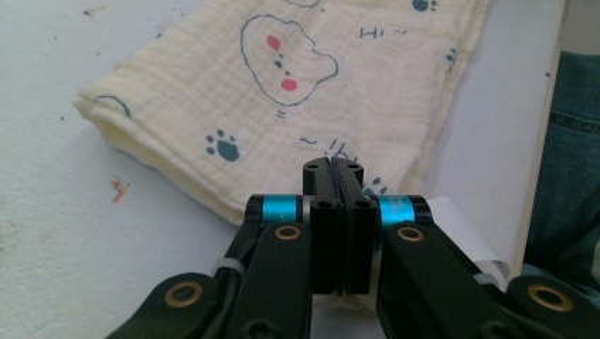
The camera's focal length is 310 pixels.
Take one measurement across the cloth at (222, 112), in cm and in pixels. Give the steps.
Actual span ≈ 16.5 cm
Edge pixels: (81, 112), (446, 112)
Apparent span = 446 − 81 = 365 px
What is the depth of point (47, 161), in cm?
13.0
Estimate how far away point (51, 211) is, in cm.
11.7
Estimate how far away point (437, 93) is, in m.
0.161
